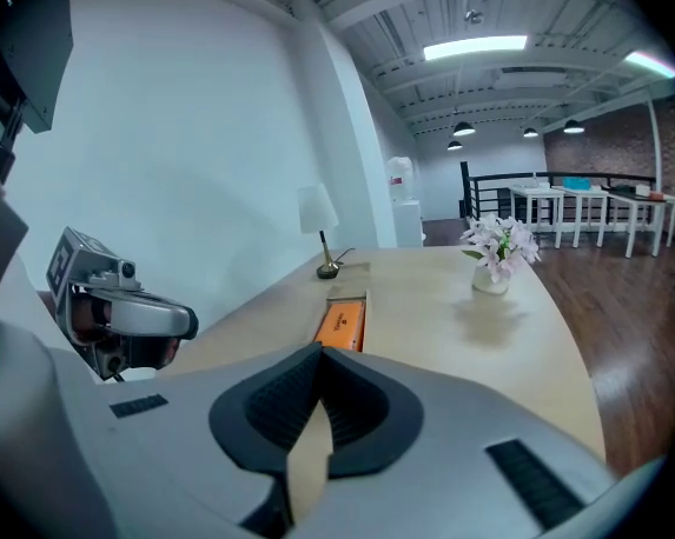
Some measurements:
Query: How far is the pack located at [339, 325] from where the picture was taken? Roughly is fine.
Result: Approximately 14 in.
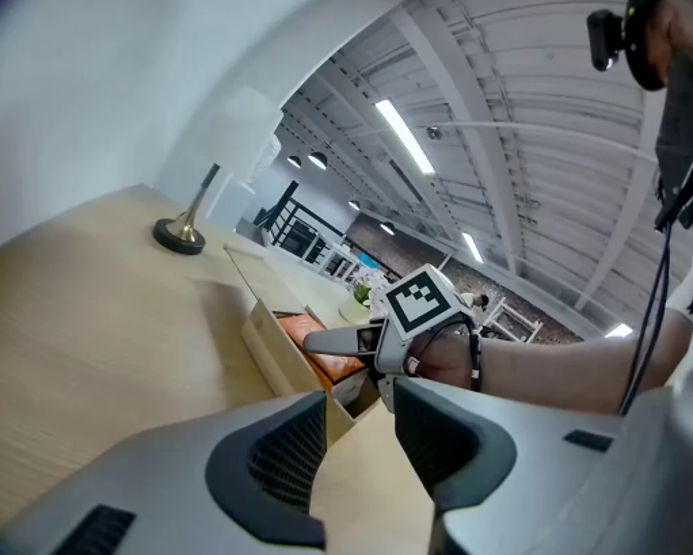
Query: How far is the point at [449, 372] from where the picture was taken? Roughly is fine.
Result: Approximately 7 in.
